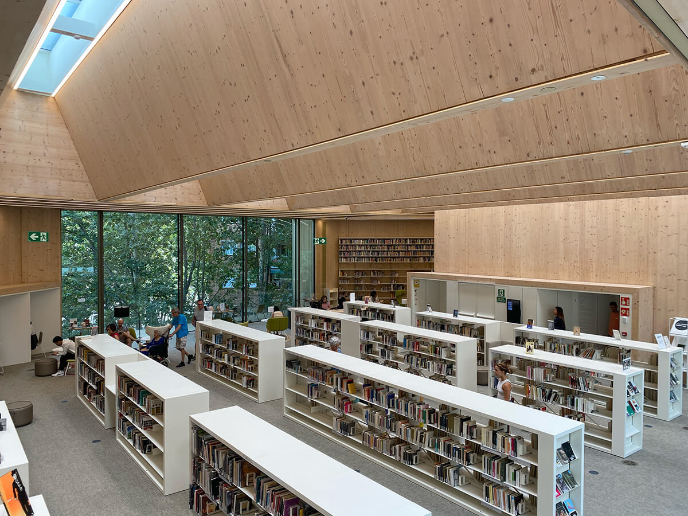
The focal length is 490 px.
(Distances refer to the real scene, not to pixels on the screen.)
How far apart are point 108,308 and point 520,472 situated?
12.7 meters

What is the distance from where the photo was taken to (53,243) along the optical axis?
13398 mm

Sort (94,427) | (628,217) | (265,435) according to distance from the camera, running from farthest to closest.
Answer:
(628,217)
(94,427)
(265,435)

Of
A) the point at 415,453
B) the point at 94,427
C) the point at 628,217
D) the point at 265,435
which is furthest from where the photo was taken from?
the point at 628,217

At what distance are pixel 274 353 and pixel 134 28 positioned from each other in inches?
242

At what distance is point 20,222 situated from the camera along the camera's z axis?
12.9 m

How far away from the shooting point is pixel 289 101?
5.18 meters

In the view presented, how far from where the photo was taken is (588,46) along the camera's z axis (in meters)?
3.29

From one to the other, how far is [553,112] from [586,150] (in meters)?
0.61

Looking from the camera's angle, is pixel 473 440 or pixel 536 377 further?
pixel 536 377

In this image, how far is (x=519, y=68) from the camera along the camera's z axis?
3.61 meters

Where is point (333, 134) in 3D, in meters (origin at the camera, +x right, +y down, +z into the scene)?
(-0.11, -1.31, 5.18)

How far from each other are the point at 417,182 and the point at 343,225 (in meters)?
8.78

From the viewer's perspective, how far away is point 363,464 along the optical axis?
22.3 ft

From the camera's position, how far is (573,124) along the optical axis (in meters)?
5.90

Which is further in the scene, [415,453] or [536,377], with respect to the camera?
[536,377]

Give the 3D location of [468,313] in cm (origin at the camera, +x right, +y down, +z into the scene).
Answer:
(382, 170, 1508)

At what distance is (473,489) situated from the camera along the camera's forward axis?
5738 mm

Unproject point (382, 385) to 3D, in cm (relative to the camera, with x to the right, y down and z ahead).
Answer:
(58, 191, 732)

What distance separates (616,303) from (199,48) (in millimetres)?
11962

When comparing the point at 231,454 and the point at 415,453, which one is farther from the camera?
the point at 415,453

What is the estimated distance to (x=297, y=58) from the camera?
463 cm

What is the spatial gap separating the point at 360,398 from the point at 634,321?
7.37m
